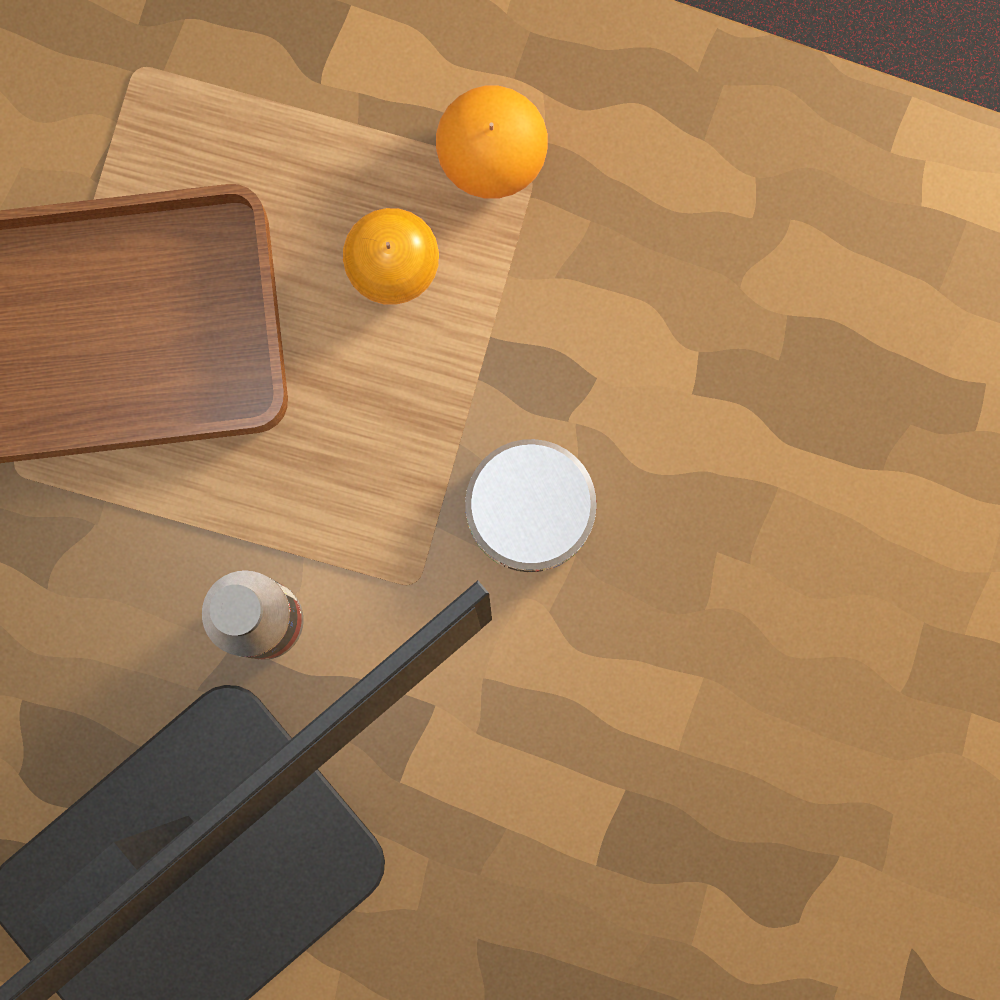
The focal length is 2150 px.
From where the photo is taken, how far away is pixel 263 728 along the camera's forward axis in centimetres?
140.2

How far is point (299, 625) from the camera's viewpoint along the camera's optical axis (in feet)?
4.57

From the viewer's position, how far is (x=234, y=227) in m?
1.44

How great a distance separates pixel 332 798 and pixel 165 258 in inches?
14.75

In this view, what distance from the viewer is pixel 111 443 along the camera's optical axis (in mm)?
1399

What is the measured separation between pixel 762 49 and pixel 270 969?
0.69m

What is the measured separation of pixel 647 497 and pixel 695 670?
0.388ft

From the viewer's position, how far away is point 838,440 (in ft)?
4.69

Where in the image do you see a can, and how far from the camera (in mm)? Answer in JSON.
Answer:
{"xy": [530, 505], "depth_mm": 1391}

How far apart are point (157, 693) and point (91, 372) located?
0.712ft

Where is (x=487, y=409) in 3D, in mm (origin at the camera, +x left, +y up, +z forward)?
(8, 60, 1432)

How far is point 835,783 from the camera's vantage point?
1.41 meters

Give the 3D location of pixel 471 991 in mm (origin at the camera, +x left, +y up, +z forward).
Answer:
(18, -319, 1396)

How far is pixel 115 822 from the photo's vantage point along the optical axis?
1.40 meters

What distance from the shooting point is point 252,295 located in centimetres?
143.4
